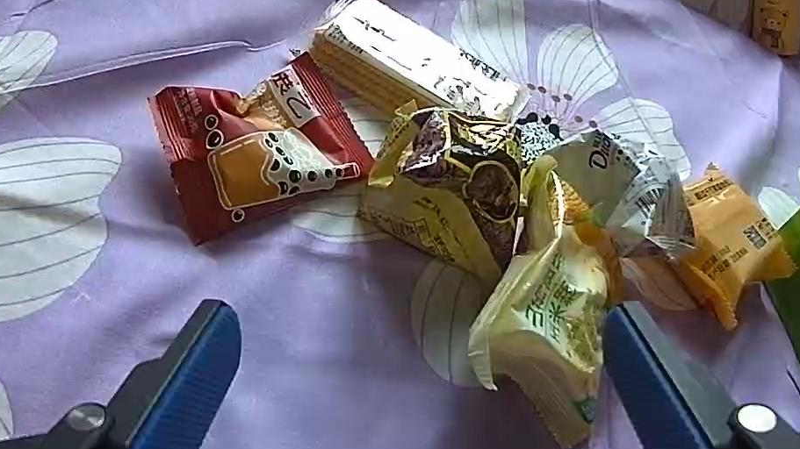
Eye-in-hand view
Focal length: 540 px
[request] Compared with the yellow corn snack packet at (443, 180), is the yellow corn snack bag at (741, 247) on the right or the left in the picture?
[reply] right
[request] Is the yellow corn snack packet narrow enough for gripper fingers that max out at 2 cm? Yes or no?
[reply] no
